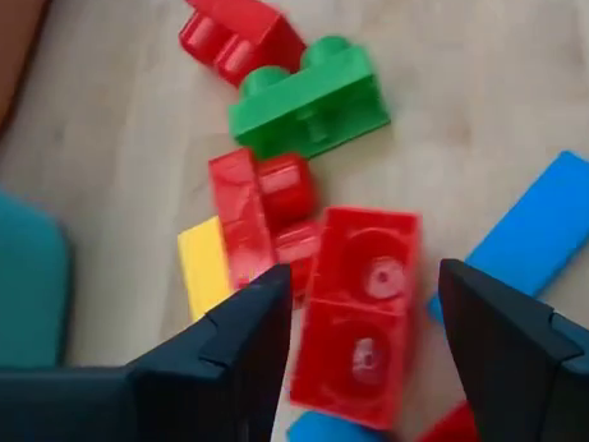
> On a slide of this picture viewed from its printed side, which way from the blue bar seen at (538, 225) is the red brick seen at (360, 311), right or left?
Left
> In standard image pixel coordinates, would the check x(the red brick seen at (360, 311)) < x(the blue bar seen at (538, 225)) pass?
Yes
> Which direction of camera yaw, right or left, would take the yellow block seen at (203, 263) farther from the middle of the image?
Right
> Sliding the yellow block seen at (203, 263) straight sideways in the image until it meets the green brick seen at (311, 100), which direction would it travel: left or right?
Right
